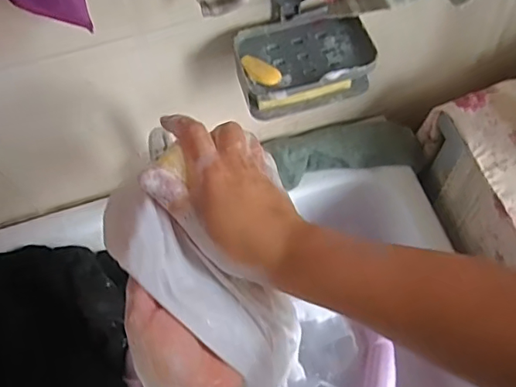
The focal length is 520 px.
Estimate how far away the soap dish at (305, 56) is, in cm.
54.1
